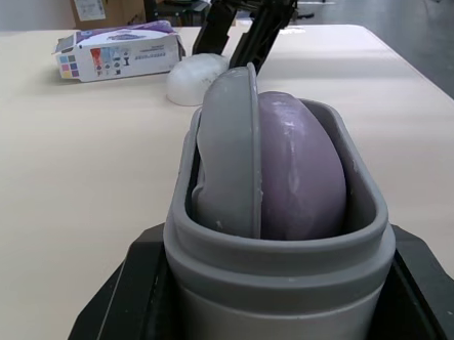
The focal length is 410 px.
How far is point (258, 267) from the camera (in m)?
0.062
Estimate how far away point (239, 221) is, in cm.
6.9
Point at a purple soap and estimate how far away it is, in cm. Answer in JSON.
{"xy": [297, 162], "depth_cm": 7.1}
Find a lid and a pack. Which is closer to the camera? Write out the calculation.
Lid: pixel (196, 75), depth ≈ 33.2 cm
Pack: pixel (113, 50), depth ≈ 37.8 cm
Compare the depths: 33.2 < 37.8
Answer: lid
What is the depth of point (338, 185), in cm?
7.4
